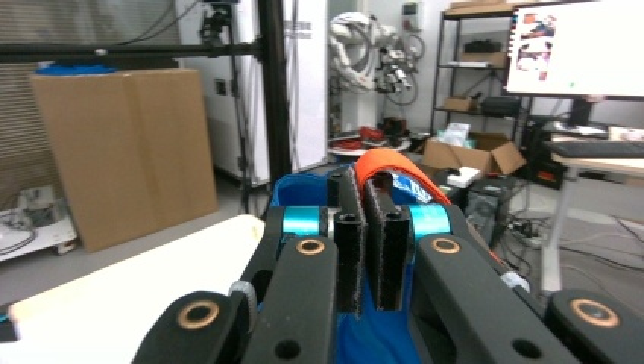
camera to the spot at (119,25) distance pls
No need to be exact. Close to 227 cm.
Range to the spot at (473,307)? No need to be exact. Looks like 5 cm.
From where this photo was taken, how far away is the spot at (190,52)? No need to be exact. Around 115 cm.
